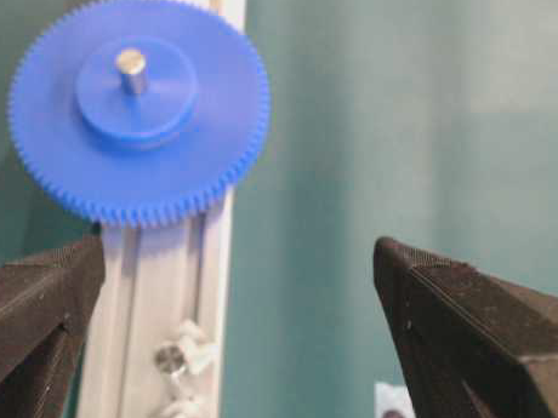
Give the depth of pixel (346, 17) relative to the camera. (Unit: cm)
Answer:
47.6
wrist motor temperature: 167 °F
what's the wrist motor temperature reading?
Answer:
167 °F
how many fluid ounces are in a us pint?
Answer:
16 fluid ounces
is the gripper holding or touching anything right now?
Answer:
no, it looks empty
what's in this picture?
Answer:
a blue plastic gear sits on a metal pin over a silvery rail, with two dark gripper fingers in the foreground.
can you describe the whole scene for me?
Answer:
two dark, ridged gripper fingers reach in from the lower left and right, with an open gap between them. on the left, a blue toothed gear sits on a metal pin above a pale metal rail, which has a shiny screw-like piece further down. the surface behind it all is a plain dull teal and a bit blurry.
